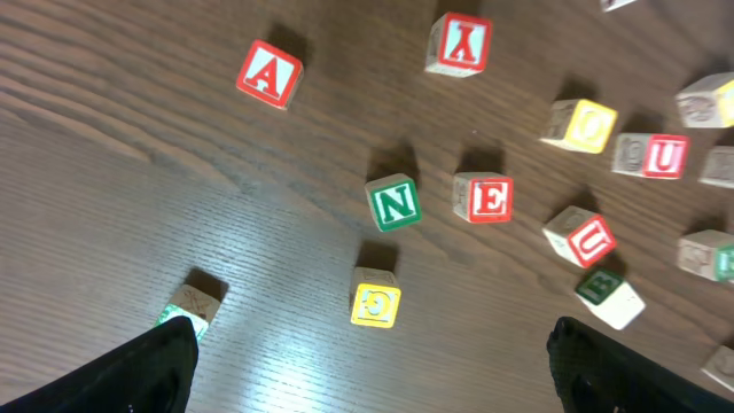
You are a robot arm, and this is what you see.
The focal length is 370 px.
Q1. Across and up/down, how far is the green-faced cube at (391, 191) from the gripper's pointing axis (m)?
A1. 0.014 m right, 0.024 m down

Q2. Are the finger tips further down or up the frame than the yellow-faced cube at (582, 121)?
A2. Down

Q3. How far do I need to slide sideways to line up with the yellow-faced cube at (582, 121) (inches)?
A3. 5.5 in right

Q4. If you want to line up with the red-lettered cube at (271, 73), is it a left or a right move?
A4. Left

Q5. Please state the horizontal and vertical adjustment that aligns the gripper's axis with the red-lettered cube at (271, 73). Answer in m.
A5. 0.057 m left, 0.047 m up

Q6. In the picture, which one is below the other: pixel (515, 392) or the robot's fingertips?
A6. Pixel (515, 392)

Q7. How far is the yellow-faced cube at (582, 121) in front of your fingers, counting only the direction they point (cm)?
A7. 17.3 cm

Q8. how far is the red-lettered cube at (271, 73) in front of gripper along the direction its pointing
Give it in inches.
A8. 6.1 in

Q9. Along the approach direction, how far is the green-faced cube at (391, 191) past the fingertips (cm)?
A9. 15.0 cm

